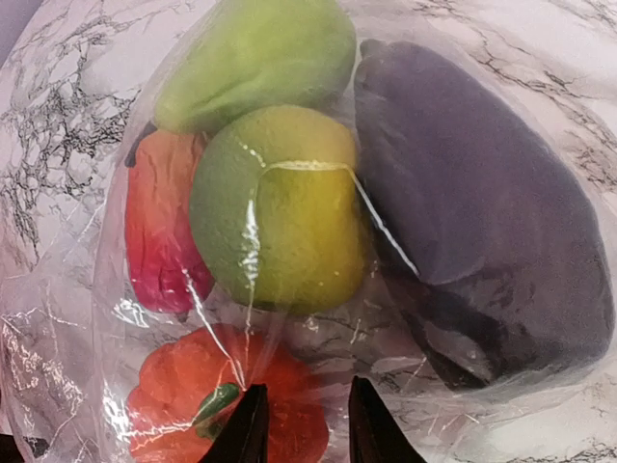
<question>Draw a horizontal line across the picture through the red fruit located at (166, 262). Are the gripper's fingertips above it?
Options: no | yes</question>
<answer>no</answer>
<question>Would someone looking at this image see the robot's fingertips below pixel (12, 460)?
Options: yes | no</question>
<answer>no</answer>
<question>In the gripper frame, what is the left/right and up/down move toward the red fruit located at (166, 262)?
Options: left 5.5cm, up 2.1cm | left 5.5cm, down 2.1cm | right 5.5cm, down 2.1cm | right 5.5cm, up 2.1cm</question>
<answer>left 5.5cm, up 2.1cm</answer>
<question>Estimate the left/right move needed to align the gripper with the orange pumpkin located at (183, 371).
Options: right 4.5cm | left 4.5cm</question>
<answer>left 4.5cm</answer>
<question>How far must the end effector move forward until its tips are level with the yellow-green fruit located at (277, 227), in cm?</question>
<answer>2.1cm.</answer>
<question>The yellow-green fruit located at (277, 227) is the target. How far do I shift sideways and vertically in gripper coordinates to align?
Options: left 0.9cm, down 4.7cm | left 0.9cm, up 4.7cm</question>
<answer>left 0.9cm, up 4.7cm</answer>
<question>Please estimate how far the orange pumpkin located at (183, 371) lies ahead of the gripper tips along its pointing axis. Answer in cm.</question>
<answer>1.3cm.</answer>
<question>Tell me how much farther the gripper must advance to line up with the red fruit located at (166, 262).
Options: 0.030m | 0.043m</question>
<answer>0.043m</answer>
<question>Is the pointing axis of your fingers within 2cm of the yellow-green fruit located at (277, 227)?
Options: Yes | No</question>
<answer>No</answer>
